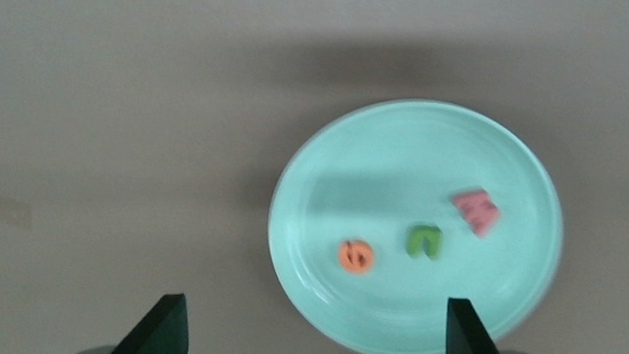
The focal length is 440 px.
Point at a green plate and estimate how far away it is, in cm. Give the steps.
Position in the image: (410, 150)
Endpoints: (279, 279), (549, 178)
Span in the image = √((549 − 279)² + (279 − 178)²) = 288 px
Real span ≈ 19.7 cm
Distance = focal length × real span / span in the image = 440 × 19.7 / 288 = 30.1 cm
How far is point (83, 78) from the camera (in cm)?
31.3
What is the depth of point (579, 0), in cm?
27.5
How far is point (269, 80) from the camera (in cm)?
30.4
